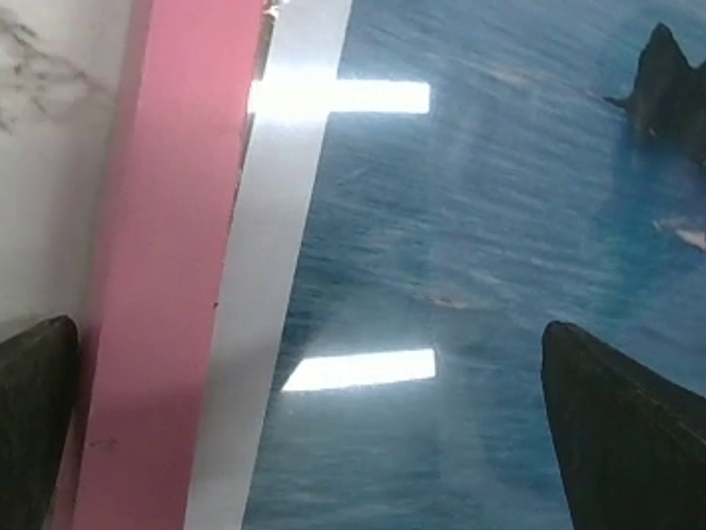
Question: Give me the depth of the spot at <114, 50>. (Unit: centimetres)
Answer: 15 cm.

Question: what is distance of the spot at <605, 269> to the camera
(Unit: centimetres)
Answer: 21 cm.

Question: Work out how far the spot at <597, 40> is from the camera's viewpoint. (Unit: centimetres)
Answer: 20 cm.

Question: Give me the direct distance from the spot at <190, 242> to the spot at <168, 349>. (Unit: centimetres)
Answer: 2 cm.

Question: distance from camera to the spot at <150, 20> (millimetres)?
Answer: 138 mm.

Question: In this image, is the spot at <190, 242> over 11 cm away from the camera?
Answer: Yes.

